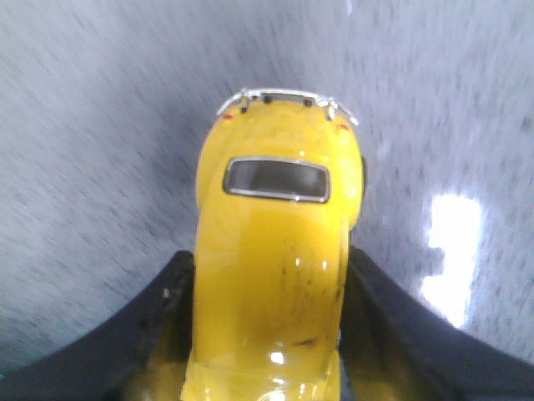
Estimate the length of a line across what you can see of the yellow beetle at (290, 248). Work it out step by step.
Physical span: about 3.7 cm
Opposite edges: (196, 242), (347, 253)
Span in pixels = sqrt((347 - 196)^2 + (253 - 242)^2) = 151 px
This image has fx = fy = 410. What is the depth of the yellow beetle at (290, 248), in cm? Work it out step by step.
Distance = focal length * physical span / span in pixels = 410 * 3.7 / 151 = 10.0 cm
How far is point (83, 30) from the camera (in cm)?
19.3
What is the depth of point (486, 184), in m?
0.167
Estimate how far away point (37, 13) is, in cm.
19.6
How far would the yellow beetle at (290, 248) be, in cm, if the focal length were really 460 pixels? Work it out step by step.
Distance = focal length * physical span / span in pixels = 460 * 3.7 / 151 = 11.3 cm
